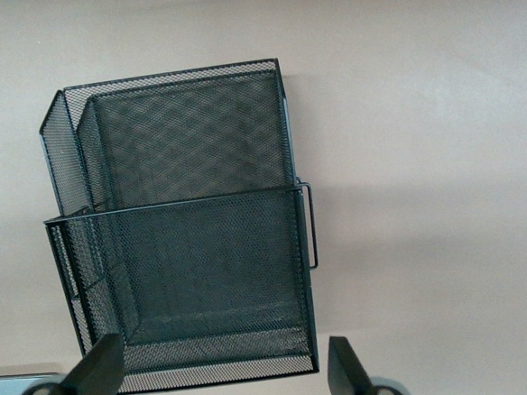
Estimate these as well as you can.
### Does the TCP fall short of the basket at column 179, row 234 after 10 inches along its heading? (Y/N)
Y

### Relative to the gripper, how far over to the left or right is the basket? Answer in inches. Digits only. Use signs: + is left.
3.4

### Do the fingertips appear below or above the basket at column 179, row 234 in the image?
below

